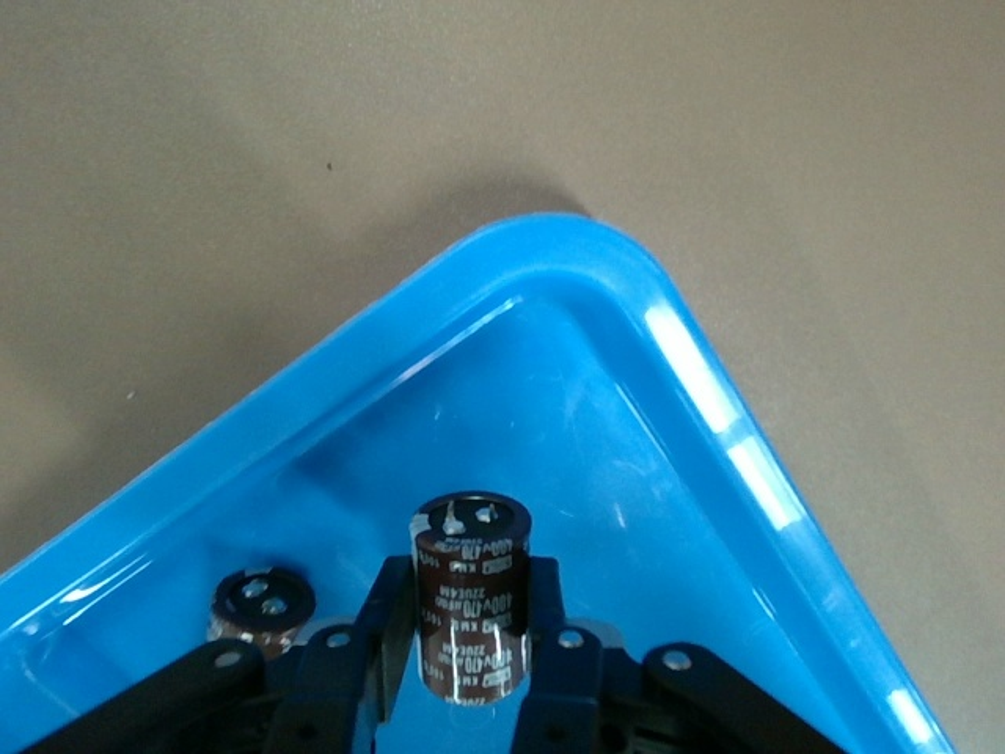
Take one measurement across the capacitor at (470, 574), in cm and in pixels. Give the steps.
Real size ≈ 5.0 cm
Edges: (470, 492), (470, 704)
Apparent size = 704 − 492 = 212 px
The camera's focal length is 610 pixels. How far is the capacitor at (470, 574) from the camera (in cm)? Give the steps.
Distance from the camera = focal length × real size / apparent size = 610 × 5.0 / 212 = 14.4 cm
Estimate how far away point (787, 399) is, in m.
0.19
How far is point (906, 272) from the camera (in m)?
0.17
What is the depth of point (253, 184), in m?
0.16
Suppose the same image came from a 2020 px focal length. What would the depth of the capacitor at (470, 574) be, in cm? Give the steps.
Distance from the camera = focal length × real size / apparent size = 2020 × 5.0 / 212 = 47.6 cm
